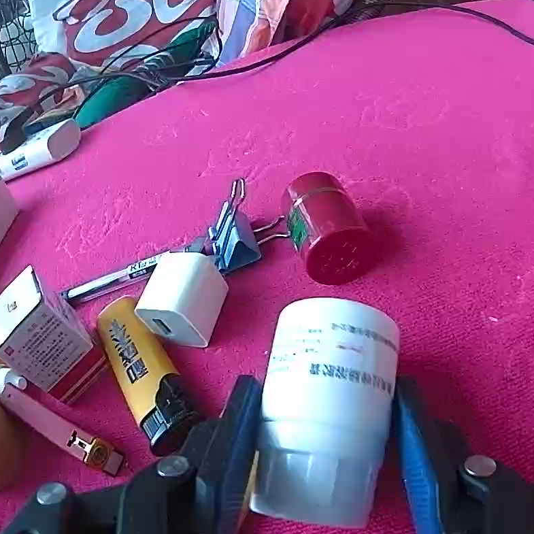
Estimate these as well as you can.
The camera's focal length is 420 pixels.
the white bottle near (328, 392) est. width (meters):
0.033
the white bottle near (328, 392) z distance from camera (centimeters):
9.9
